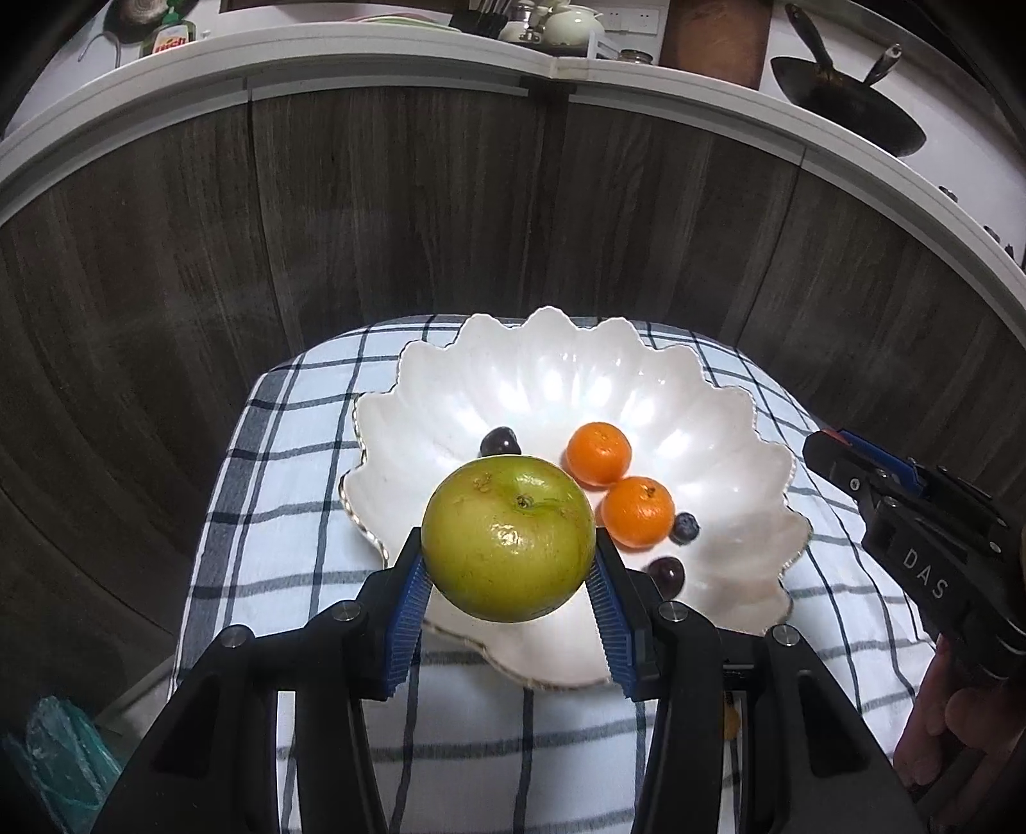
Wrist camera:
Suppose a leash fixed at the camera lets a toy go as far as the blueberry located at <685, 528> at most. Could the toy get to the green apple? yes
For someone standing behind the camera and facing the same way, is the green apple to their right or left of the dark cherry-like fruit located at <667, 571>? left
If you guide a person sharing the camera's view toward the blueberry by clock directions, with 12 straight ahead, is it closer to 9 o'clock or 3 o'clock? 3 o'clock
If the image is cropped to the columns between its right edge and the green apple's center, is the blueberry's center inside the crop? yes
